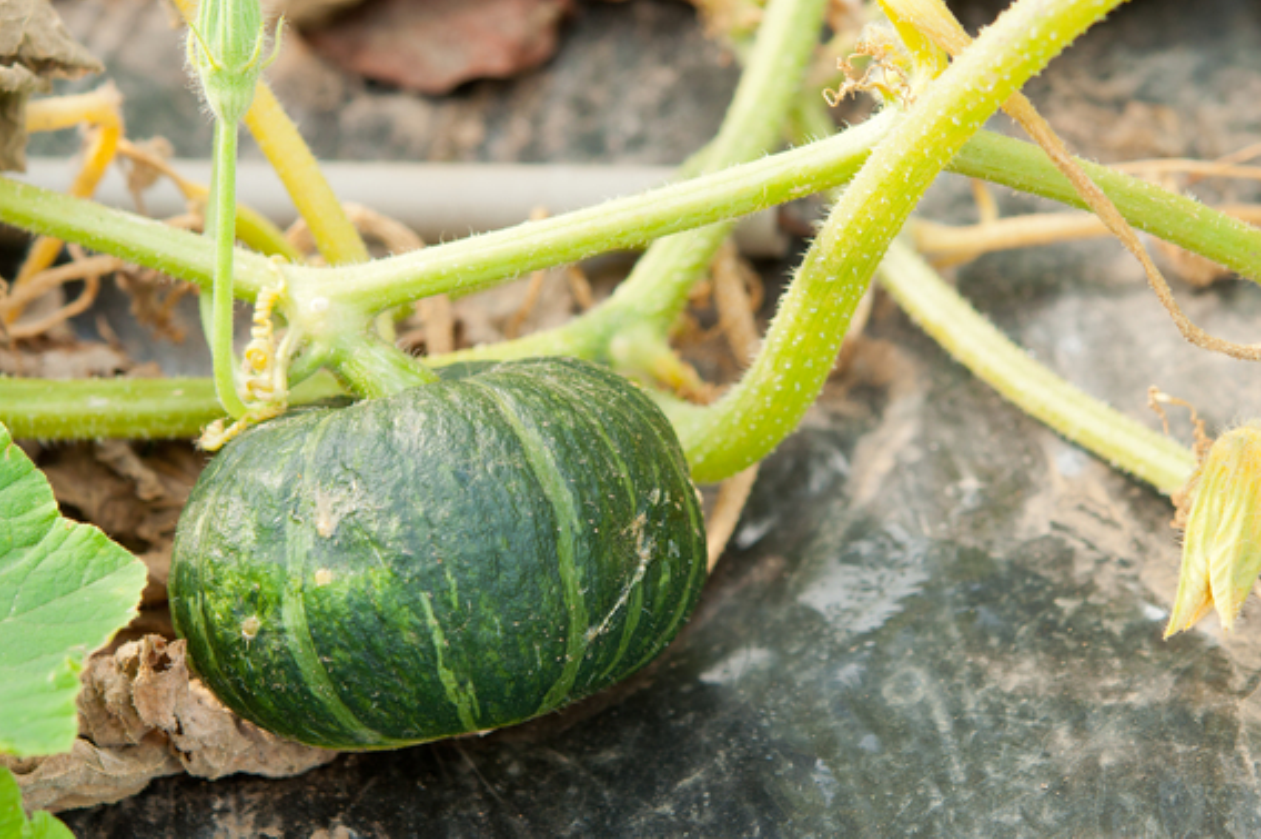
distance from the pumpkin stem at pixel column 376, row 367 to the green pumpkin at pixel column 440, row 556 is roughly 7 centimeters
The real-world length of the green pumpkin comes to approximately 15 centimeters.
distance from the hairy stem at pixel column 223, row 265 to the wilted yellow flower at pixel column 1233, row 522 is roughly 28 centimeters
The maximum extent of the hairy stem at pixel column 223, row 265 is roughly 8 centimeters.
